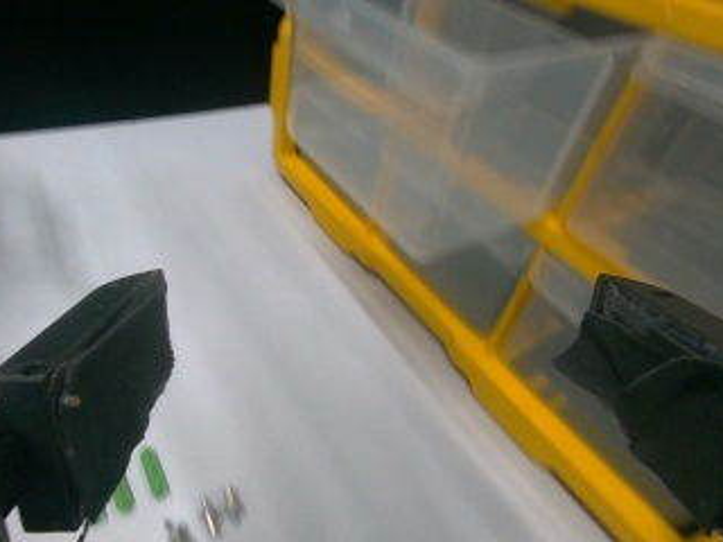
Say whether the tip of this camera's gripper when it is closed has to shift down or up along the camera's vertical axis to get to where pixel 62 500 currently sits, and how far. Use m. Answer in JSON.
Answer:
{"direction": "down", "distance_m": 0.023}

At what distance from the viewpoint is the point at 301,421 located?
0.870 ft

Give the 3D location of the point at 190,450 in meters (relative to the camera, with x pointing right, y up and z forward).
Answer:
(-0.086, -0.091, 0.241)

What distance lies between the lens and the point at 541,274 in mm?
238

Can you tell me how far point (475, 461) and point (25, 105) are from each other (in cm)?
53.2

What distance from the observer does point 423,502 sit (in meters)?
0.245

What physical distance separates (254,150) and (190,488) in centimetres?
32.2

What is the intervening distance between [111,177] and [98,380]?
0.382 meters

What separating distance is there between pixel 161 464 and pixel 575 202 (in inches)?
8.95

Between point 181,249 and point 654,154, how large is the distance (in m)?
0.286

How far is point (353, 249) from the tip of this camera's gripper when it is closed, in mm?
251

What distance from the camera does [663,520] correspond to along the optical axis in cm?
23.2

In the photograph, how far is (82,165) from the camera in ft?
1.313

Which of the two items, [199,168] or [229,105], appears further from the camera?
[229,105]

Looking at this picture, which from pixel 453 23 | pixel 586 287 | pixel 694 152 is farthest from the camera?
pixel 453 23

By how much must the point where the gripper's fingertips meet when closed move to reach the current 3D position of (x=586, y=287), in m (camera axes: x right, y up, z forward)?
(0.098, 0.001, 0.110)

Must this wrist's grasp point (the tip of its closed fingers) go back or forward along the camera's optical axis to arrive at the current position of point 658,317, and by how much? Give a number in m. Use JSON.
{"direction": "back", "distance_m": 0.033}

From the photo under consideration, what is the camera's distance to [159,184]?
15.69 inches

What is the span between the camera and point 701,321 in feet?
0.249

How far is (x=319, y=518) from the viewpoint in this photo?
0.230 meters

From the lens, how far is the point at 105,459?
0.228 ft

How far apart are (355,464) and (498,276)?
0.125 metres

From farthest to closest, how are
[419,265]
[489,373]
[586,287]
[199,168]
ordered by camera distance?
[199,168] > [419,265] > [489,373] > [586,287]

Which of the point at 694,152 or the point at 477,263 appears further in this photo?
the point at 477,263

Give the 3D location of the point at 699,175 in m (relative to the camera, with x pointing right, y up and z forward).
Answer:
(0.117, 0.033, 0.179)

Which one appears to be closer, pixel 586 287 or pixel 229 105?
pixel 586 287

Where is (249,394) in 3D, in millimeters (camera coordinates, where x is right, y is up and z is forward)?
(-63, -69, 271)
